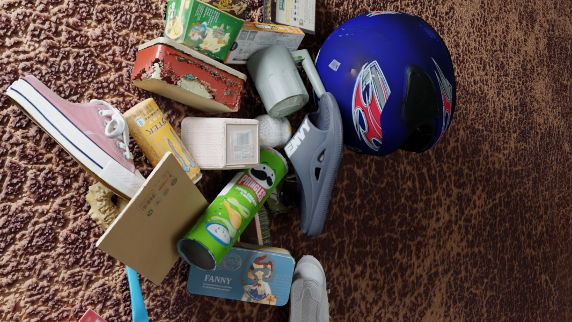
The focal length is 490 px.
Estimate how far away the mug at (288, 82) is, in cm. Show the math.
Edge pixels: (268, 46), (297, 110)
True size across the line of sight ≈ 12.6 cm
Size in the image = sqrt((297 - 268)^2 + (110 - 46)^2) = 70 px
Depth = focal length * true size / size in the image = 490 * 12.6 / 70 = 88.2 cm
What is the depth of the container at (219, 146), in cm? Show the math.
Edge pixels: (182, 141), (259, 141)
True size across the line of sight ≈ 12.6 cm
Size in the image = 259 - 182 = 77 px
Depth = focal length * true size / size in the image = 490 * 12.6 / 77 = 80.2 cm
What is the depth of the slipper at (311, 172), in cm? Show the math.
Edge pixels: (335, 98), (301, 230)
True size across the line of sight ≈ 23.9 cm
Size in the image = sqrt((335 - 301)^2 + (230 - 98)^2) = 136 px
Depth = focal length * true size / size in the image = 490 * 23.9 / 136 = 86.1 cm
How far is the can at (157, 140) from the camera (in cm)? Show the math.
Edge pixels: (140, 101), (195, 183)
True size across the line of sight ≈ 15.0 cm
Size in the image = sqrt((195 - 140)^2 + (183 - 101)^2) = 99 px
Depth = focal length * true size / size in the image = 490 * 15.0 / 99 = 74.2 cm
